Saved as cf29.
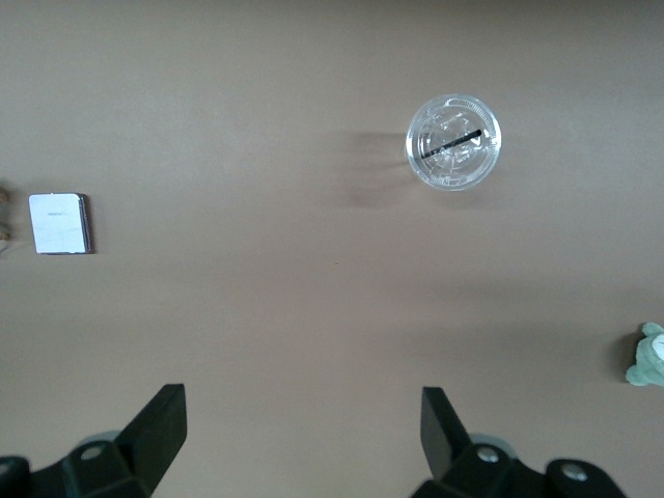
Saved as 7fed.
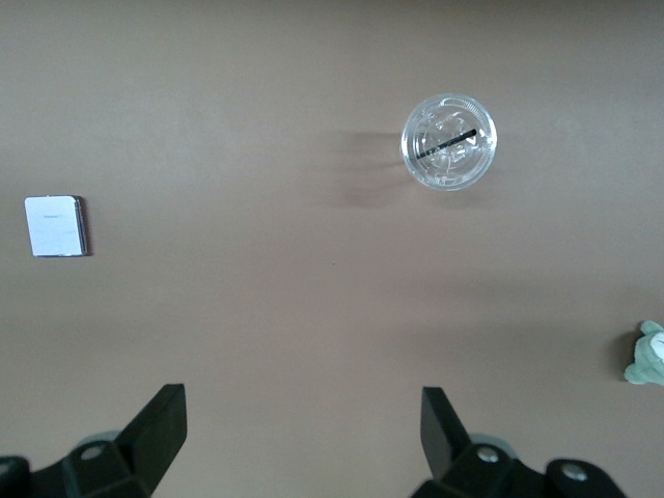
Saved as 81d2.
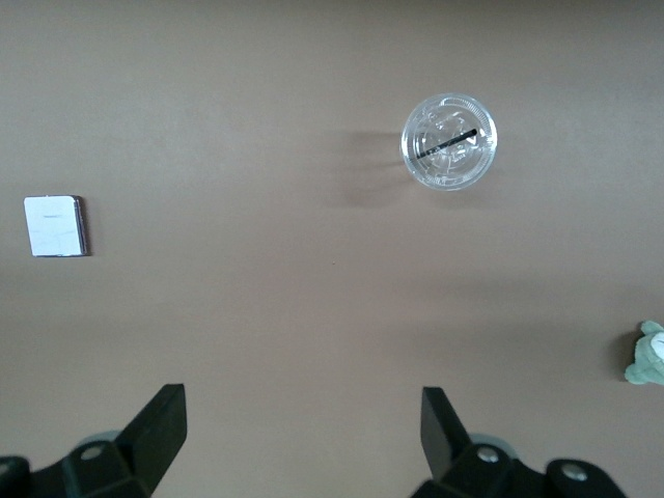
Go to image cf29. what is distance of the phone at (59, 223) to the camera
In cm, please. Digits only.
56.3
